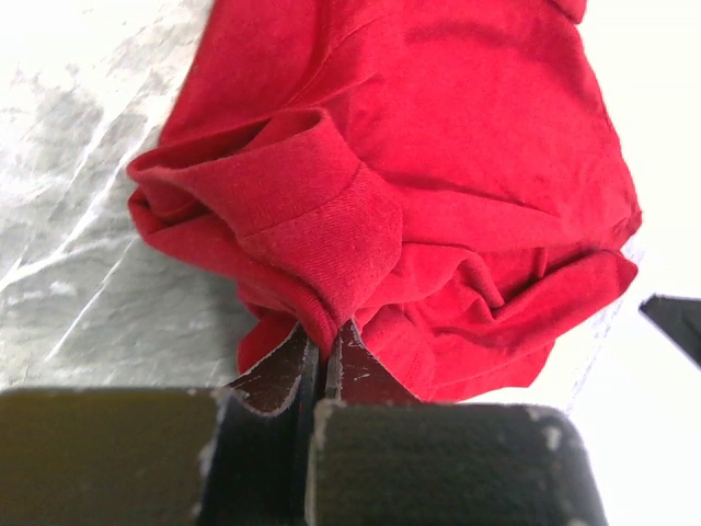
From where this photo was taken, how far away is the spot at <92, 101>? Roughly is fine.
The depth is 0.15 m.
From where this photo was taken, how far away is the spot at <93, 300>? Roughly is fine.
The depth is 0.18 m.
From where this photo was taken, how far away is the spot at <670, 498>? Roughly is fine.
The depth is 0.62 m.
From where this photo was taken, how far away is the spot at <243, 166>? Roughly is fine.
The depth is 0.13 m.
